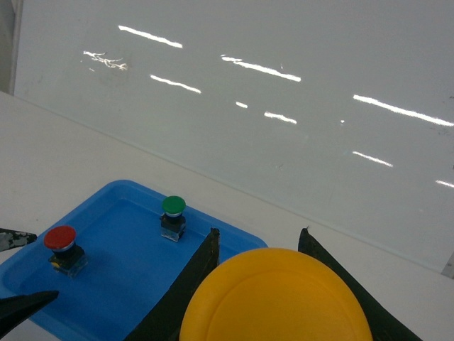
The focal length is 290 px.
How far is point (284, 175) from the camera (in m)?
0.602
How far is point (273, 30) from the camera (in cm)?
54.9
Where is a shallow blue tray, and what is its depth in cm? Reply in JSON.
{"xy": [135, 264], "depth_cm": 43.8}
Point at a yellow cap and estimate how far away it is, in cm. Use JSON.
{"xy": [268, 294], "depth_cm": 6.3}
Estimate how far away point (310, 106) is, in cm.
56.0
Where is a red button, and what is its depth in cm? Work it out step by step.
Position in the image: (60, 237)
Edge pixels: (45, 237), (74, 237)
Size in pixels = 74 − 45 = 29 px
Actual size ≈ 3.6 cm
Distance from the camera = focal length × actual size ÷ size in pixels = 290 × 3.6 ÷ 29 = 36.0 cm
